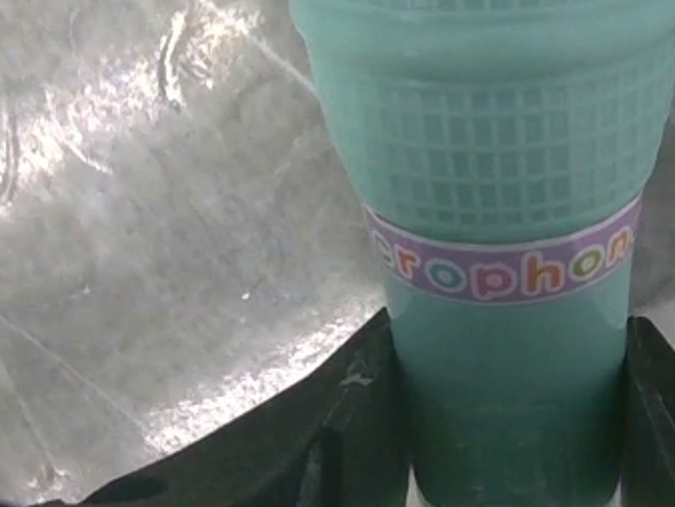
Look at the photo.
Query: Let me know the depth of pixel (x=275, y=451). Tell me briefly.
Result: The depth of pixel (x=275, y=451) is 0.088 metres.
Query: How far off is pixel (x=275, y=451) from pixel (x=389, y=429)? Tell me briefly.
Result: The segment joining pixel (x=389, y=429) and pixel (x=275, y=451) has a length of 0.031 metres.
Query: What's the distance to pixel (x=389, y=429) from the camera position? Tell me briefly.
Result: The distance from the camera to pixel (x=389, y=429) is 0.116 metres.
